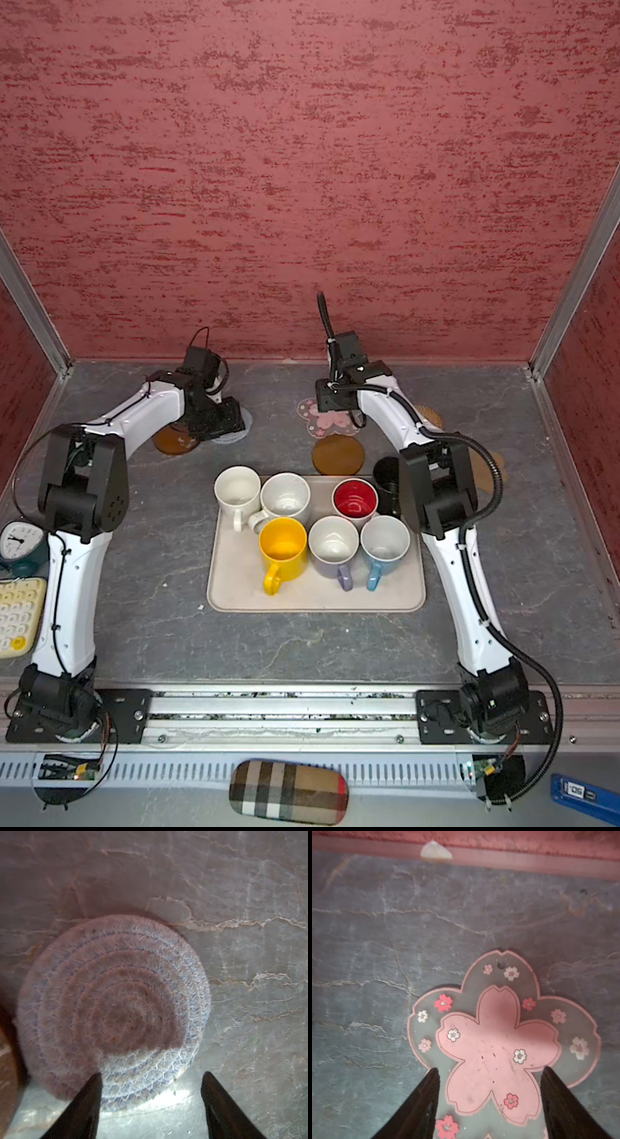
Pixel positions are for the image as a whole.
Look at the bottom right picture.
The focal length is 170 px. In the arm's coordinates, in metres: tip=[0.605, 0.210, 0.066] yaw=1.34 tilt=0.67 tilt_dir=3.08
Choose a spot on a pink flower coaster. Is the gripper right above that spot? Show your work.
Pink flower coaster: pixel (497, 1049)
Where the gripper would land: (496, 1061)
Offset right in the picture ≈ 0.002 m
Offset up in the picture ≈ 0.009 m
Picture right, in the arm's axes = (cos(yaw), sin(yaw)) = (cos(1.34), sin(1.34)) = (0.229, 0.973)
Picture up, in the arm's axes = (-sin(yaw), cos(yaw)) = (-0.973, 0.229)
Move = offset right * picture right + offset up * picture up = 0.002 * (0.229, 0.973) + 0.009 * (-0.973, 0.229) = (-0.008, 0.004) m
New position = tip + move = (0.605, 0.210) + (-0.008, 0.004) = (0.597, 0.214) m
Distance to move = sqrt((-0.008)^2 + 0.004^2) = 0.009 m
Lined up (within 0.02 m)? 0.009 < 0.02, so yes
